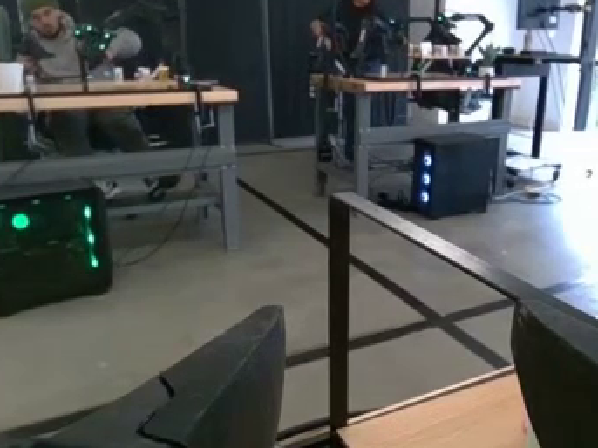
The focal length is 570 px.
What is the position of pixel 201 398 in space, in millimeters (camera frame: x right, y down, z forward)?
(-12, 21, 69)

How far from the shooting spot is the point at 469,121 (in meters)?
3.495

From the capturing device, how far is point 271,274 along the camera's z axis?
2651 millimetres

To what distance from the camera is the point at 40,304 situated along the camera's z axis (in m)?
2.432

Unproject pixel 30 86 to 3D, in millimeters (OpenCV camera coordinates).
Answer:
(-1118, -576, 2457)

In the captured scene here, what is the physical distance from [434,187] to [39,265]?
78.65 inches

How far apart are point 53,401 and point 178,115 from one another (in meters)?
1.417

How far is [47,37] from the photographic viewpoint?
248.5 cm

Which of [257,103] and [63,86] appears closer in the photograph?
[63,86]

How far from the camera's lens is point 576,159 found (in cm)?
401.0

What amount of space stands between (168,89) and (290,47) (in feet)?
5.805

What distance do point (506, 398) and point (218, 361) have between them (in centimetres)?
29.6

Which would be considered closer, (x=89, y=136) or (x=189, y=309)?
(x=189, y=309)

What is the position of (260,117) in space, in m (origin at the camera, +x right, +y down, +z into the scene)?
(-0.263, -0.754, 4.055)

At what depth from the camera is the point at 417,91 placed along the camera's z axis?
2.973 m

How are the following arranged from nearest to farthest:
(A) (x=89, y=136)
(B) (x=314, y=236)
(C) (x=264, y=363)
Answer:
(C) (x=264, y=363)
(A) (x=89, y=136)
(B) (x=314, y=236)

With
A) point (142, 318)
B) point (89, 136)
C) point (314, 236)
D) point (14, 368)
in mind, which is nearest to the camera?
point (14, 368)

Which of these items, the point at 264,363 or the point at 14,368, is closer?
the point at 264,363

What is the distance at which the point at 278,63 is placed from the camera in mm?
4015

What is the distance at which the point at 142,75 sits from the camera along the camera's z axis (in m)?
2.698

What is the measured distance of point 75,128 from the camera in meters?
2.637

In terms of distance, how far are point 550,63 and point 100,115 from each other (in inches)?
102.62

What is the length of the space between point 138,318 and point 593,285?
1.913m
